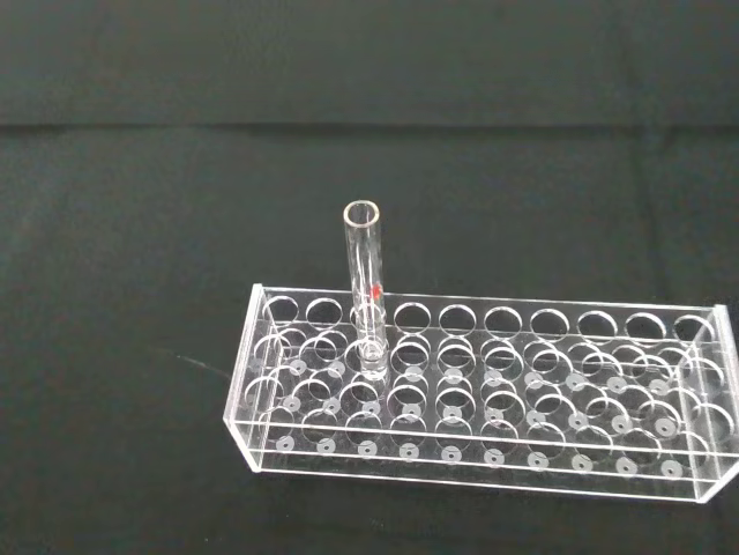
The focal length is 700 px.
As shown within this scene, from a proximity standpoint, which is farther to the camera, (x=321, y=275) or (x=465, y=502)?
(x=321, y=275)

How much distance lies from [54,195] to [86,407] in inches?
7.37

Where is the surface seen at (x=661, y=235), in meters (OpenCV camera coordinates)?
(0.197, -0.030, 0.488)

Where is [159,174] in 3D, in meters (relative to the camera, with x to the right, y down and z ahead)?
(-0.164, -0.081, 0.546)

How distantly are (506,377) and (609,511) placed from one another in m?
0.088

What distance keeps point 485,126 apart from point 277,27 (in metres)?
0.224

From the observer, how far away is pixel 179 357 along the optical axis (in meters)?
0.450

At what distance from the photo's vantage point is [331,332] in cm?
38.8

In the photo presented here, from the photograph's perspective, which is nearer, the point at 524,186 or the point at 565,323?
the point at 565,323

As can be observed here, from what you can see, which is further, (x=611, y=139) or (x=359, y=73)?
(x=359, y=73)

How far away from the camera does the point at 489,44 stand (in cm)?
61.6

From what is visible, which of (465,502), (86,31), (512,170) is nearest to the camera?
(465,502)

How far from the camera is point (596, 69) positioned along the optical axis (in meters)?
0.589

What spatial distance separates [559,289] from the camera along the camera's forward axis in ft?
1.528

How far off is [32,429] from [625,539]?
1.128 feet

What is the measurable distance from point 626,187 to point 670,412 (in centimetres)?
18.2

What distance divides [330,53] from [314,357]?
1.077 ft

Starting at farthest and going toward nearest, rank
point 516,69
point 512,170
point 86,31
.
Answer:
point 86,31 → point 516,69 → point 512,170

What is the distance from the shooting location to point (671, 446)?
392mm

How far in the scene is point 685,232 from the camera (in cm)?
48.8

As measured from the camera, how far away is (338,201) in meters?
0.520

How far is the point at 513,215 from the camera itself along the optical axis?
0.504m

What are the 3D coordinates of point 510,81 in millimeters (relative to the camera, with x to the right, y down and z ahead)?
(114, -163, 587)
